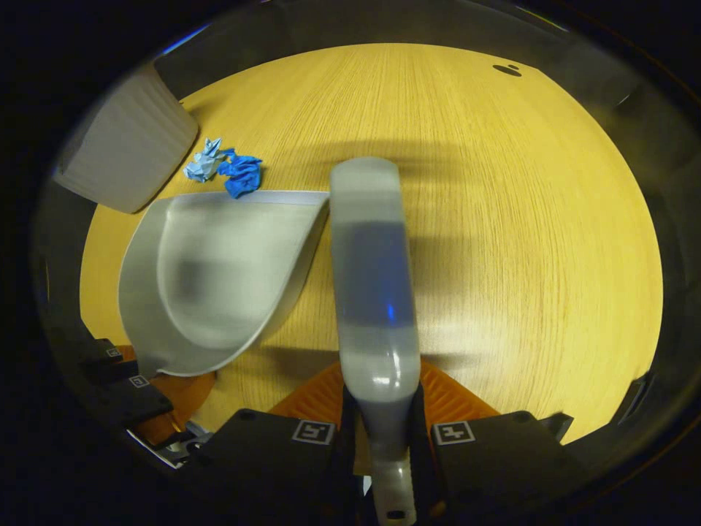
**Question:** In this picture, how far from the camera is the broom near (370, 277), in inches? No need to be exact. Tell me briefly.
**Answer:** From where the picture was taken, the broom near (370, 277) is about 4 inches away.

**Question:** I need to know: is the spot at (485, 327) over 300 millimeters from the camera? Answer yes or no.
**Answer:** no

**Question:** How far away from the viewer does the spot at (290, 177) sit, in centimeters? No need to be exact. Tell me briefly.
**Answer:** The distance from the camera to the spot at (290, 177) is 18 centimeters.

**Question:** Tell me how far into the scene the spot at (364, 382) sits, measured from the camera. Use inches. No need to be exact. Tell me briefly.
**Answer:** Seen from the camera, the spot at (364, 382) lies at a depth of 3 inches.

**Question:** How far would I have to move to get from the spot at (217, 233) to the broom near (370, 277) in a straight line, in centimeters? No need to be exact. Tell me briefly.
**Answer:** The straight-line distance between the spot at (217, 233) and the broom near (370, 277) is 16 centimeters.

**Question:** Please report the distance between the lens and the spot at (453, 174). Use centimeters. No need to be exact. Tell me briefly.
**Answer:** Relative to the camera, the spot at (453, 174) sits at a depth of 15 centimeters.

